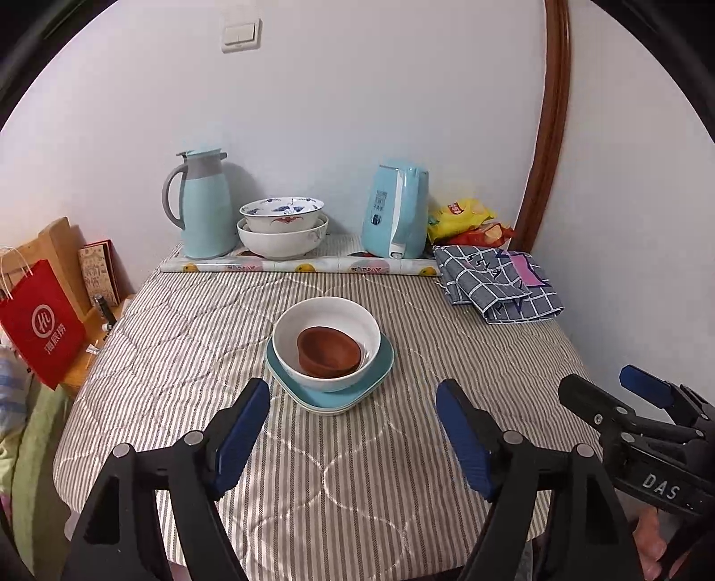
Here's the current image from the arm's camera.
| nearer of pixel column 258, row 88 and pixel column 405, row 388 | pixel column 405, row 388 |
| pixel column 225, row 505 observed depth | 206 mm |
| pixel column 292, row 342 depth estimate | 314 mm |
